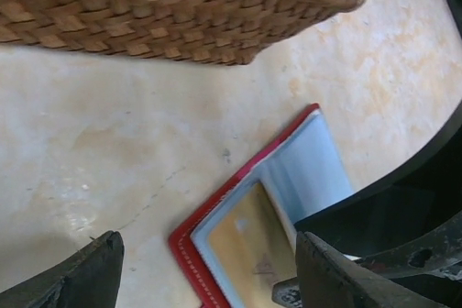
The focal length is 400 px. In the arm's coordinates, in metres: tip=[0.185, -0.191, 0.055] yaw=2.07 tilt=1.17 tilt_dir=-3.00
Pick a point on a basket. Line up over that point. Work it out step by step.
Basket: pixel (183, 16)
Spot straight below the gripper: (145, 245)
Offset right in the picture ≈ -0.018 m, after correcting for the viewing angle (in raw pixels, the point is right of the landing spot)
Offset up in the picture ≈ 0.082 m
Picture right, in the arm's axes = (cos(yaw), sin(yaw)) = (cos(2.07), sin(2.07)) = (-0.479, 0.878)
Picture up, in the arm's axes = (-sin(yaw), cos(yaw)) = (-0.878, -0.479)
Move = offset right × picture right + offset up × picture up = -0.018 × (-0.479, 0.878) + 0.082 × (-0.878, -0.479) = (-0.063, -0.055) m
Target = tip + move = (0.185, -0.191) + (-0.063, -0.055) = (0.122, -0.246) m
Length of the move = √((-0.063)² + (-0.055)²) = 0.084 m
Lined up before the move (within 0.02 m)? 0.084 ≥ 0.02, so no
